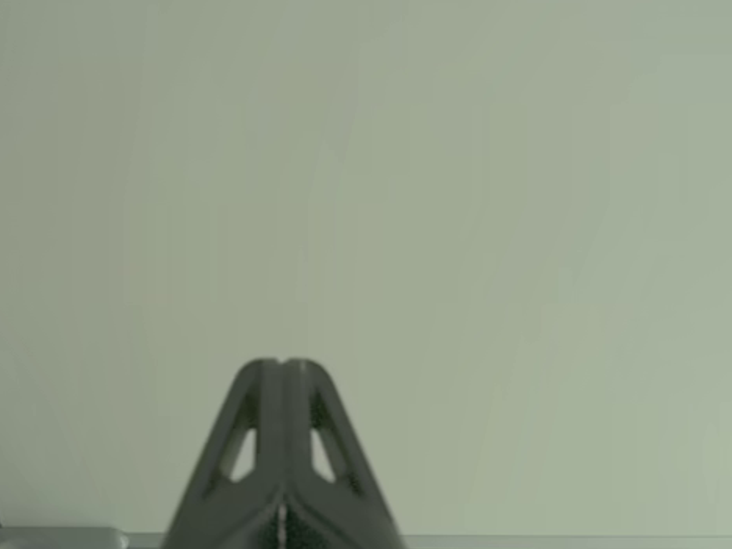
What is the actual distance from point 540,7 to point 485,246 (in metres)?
0.210

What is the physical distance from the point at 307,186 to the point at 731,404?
0.502m

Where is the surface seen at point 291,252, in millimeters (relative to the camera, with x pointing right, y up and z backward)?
(-73, 22, -769)

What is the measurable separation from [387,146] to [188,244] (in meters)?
0.215

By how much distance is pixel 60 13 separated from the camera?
2.220 feet

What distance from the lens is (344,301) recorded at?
79.1 cm

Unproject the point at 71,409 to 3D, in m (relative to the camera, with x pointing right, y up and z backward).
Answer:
(-0.339, -0.152, -0.839)

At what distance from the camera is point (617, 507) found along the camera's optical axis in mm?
901

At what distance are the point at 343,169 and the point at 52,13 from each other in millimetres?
292

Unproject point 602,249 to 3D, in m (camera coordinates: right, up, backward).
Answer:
(0.223, 0.021, -0.769)

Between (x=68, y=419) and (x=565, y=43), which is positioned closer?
(x=565, y=43)

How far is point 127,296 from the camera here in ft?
2.573

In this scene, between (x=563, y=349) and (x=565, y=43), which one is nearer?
(x=565, y=43)

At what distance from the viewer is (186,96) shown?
0.710 metres

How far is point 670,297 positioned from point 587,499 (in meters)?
0.263

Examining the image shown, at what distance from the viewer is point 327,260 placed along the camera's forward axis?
0.774m

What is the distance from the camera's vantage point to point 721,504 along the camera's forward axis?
89.9 cm

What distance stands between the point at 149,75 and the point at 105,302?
0.237 m

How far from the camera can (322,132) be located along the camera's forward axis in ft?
2.378

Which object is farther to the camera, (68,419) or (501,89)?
(68,419)

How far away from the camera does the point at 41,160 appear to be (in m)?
0.724
